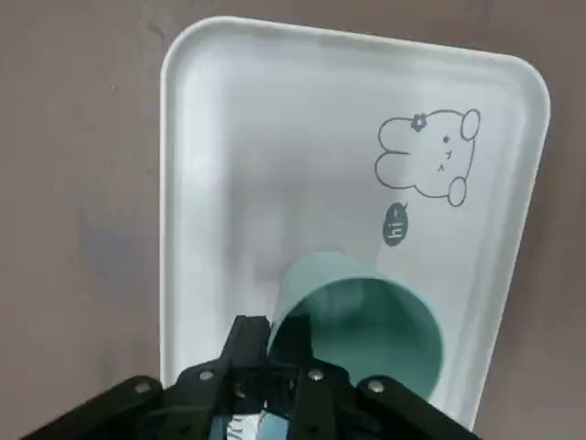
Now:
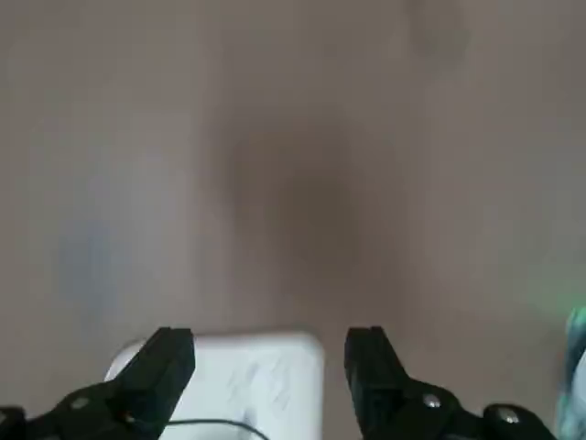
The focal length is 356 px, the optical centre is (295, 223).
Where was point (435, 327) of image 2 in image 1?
out of view
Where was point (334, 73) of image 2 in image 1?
out of view
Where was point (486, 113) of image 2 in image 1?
out of view
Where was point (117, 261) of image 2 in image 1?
out of view
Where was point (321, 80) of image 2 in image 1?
out of view
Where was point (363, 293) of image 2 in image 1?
out of view
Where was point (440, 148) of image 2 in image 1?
out of view
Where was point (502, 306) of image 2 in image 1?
out of view
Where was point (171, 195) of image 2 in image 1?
out of view
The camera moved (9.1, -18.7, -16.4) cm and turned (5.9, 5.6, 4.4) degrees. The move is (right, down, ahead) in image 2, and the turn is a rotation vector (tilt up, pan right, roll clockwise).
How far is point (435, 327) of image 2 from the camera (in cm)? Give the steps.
In image 1: out of view, so can't triangulate
Depth: about 43.3 cm
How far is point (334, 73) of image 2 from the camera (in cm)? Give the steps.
In image 1: out of view, so can't triangulate
Depth: about 36.7 cm
